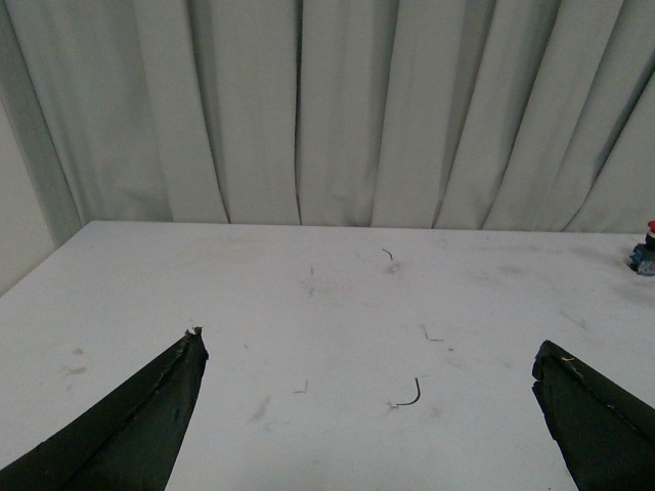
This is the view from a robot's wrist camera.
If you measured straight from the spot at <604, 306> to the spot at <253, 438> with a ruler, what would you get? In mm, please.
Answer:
474 mm
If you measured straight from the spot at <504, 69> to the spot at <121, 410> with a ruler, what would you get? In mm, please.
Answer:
602 mm
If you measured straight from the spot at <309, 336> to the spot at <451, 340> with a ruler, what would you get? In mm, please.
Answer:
166 mm
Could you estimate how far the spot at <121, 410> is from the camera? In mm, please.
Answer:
71 mm
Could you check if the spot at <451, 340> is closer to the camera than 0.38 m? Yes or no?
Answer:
no
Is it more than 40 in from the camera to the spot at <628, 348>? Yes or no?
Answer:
no
